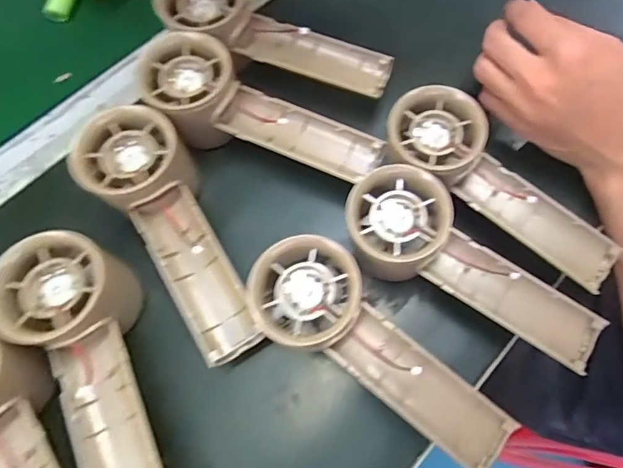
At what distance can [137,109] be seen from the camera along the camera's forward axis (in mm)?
293

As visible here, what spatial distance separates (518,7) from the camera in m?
0.28

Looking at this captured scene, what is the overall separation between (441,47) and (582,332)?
289mm

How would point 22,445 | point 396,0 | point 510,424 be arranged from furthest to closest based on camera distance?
point 396,0 > point 22,445 > point 510,424

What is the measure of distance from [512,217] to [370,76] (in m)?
0.14

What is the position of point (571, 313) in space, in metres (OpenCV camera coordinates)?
(0.148, 0.045, 0.254)

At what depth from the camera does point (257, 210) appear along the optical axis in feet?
1.16

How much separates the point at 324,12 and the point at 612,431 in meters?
0.48

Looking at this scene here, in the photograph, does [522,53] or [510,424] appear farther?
[522,53]

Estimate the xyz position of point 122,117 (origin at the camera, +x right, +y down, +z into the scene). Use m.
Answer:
(-0.110, -0.070, 0.297)

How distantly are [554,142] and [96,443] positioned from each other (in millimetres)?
311

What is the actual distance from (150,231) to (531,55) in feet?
0.83

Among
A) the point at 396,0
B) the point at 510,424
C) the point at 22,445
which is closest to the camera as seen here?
the point at 510,424

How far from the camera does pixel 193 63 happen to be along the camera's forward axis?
313mm

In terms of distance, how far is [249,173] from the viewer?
0.35 m

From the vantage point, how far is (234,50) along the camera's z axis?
0.33 metres

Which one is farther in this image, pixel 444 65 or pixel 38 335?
pixel 444 65

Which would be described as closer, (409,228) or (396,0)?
(409,228)

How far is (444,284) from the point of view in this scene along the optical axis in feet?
0.87

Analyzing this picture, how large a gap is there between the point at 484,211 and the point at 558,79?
3.42 inches

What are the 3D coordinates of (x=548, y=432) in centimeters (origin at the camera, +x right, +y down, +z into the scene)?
(23.7, 19.7, 45.4)

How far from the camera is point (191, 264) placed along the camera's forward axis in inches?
11.54

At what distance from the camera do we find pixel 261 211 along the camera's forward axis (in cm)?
35.2
